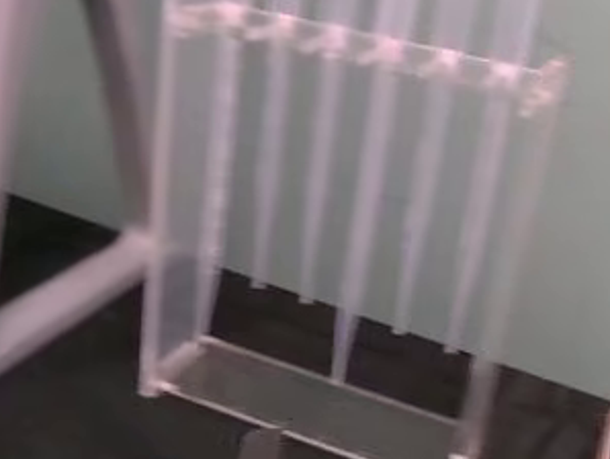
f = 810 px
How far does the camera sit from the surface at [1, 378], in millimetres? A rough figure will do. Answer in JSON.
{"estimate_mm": 400}

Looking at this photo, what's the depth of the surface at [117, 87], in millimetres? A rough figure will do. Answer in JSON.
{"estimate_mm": 435}

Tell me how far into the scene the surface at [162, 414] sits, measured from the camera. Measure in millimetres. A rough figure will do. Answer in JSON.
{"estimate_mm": 387}

